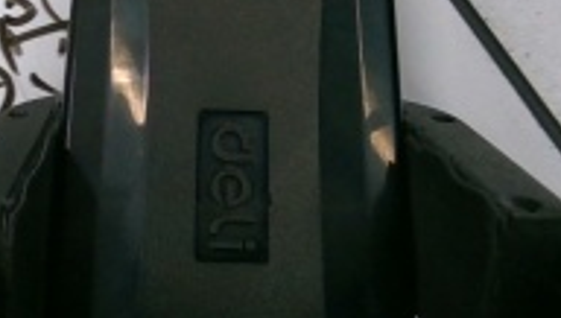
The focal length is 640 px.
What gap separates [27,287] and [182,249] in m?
0.02

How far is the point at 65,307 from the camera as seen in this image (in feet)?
0.24

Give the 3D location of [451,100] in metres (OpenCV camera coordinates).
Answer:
(0.032, -0.012, 0.130)

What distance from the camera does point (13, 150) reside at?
0.07 m

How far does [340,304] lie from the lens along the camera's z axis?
3.11 inches

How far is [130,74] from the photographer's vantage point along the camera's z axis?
0.08 m

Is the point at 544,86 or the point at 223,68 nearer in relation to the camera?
the point at 223,68

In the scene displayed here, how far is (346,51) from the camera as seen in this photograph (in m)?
0.08

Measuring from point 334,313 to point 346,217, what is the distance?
11 mm

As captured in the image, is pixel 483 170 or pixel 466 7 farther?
pixel 466 7

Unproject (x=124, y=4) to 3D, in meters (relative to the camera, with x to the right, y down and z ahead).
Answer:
(-0.020, -0.020, 0.080)

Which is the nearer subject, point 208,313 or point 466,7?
point 208,313

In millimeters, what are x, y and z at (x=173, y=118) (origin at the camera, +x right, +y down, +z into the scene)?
(-13, -5, 79)

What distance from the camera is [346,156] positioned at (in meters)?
0.08

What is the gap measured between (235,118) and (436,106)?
0.198ft

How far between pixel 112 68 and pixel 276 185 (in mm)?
25

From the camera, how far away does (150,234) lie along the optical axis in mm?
76

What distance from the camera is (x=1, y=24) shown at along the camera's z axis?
11.4 centimetres

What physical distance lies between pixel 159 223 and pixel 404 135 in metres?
0.03

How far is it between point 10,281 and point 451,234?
48mm

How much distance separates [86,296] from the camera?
7.4cm
